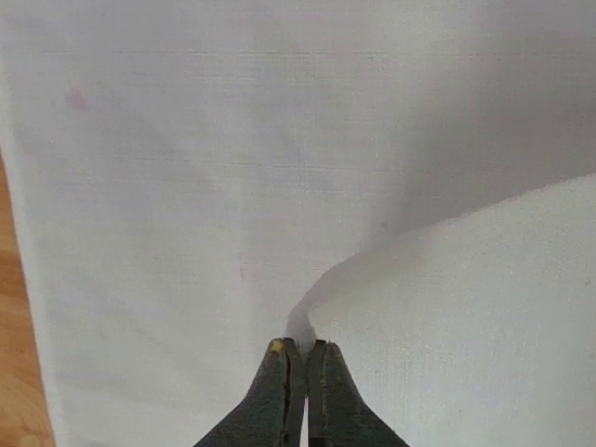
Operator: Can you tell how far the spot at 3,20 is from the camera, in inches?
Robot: 11 in.
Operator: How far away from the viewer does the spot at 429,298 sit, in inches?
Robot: 9 in.
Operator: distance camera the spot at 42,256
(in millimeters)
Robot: 294 mm.
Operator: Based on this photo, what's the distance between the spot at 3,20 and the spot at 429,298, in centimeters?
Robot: 19 cm.
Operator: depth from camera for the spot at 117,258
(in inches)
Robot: 11 in.
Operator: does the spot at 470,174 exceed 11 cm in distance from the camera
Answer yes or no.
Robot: Yes.
